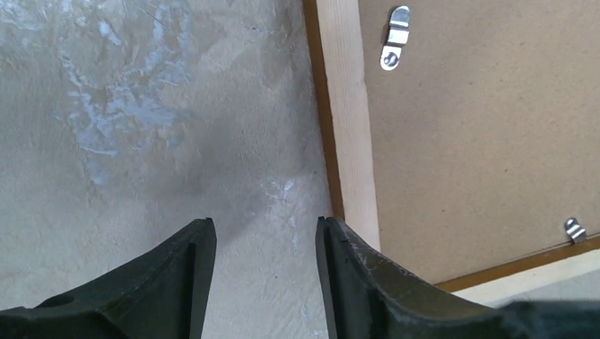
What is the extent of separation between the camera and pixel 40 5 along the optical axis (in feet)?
0.408

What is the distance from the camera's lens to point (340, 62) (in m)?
0.145

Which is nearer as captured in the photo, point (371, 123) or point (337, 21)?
point (337, 21)

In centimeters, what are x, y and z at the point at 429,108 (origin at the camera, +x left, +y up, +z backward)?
(-5.8, 2.7, -17.3)

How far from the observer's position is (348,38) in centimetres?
14.2

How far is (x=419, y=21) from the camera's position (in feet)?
0.513

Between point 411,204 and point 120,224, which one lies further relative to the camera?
point 411,204

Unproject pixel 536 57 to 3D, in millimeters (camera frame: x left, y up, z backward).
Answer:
(-107, 51, -175)

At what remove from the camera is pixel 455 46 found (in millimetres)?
164

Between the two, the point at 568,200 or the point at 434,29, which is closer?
the point at 434,29

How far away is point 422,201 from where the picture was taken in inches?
7.61

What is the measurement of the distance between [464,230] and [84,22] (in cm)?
19.7

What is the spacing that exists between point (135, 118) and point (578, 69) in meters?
0.198

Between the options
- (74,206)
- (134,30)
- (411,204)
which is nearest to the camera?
(134,30)

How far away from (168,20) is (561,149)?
0.648 feet

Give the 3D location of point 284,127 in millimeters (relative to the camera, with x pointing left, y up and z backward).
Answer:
(7, 17, -162)

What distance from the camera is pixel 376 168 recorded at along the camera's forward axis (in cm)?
17.9

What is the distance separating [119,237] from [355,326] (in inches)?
4.67

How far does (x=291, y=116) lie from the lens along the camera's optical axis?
0.525 feet

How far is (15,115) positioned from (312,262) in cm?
14.0

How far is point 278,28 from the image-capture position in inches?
5.70

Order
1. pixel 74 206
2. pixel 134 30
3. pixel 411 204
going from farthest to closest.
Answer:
pixel 411 204
pixel 74 206
pixel 134 30

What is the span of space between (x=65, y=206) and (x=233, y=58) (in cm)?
9.1
